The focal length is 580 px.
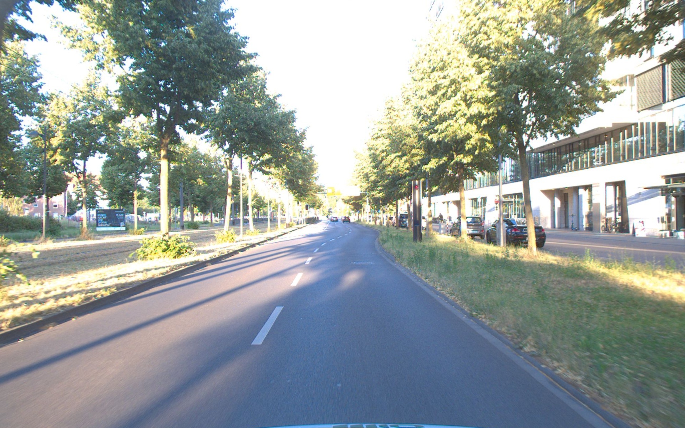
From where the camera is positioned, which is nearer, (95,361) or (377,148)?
(95,361)

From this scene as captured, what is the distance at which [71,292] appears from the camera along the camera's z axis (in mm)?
10485

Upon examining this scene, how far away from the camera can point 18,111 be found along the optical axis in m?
30.4

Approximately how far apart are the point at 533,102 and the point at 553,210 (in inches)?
1466

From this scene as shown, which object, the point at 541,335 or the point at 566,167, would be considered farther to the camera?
the point at 566,167

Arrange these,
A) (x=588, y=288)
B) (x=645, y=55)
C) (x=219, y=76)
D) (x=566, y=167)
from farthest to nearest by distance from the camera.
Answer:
(x=566, y=167) > (x=219, y=76) > (x=588, y=288) > (x=645, y=55)

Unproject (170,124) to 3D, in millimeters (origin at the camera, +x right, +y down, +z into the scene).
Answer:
(-5841, -2693, 18884)

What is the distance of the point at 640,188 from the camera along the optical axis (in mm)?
36754

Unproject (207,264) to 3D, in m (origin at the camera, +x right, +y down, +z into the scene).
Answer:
(-4.41, 1.61, 18.01)

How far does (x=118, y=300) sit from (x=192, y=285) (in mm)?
2936

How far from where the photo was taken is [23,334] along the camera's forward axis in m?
7.29

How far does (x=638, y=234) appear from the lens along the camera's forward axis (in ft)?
112

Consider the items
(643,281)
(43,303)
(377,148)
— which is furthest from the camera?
(377,148)

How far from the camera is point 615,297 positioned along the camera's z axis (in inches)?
385

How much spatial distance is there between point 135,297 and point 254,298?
2367mm

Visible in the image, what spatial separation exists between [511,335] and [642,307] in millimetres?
2815

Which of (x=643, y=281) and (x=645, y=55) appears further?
(x=643, y=281)

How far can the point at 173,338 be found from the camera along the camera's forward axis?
24.4 feet

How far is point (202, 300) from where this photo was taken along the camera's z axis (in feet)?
36.0

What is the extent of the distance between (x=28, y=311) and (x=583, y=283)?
10356mm

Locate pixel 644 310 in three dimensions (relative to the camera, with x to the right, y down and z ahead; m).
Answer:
(4.42, 1.42, 8.61)

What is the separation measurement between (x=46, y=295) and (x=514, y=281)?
30.2 feet

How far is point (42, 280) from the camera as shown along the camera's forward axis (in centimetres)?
1481
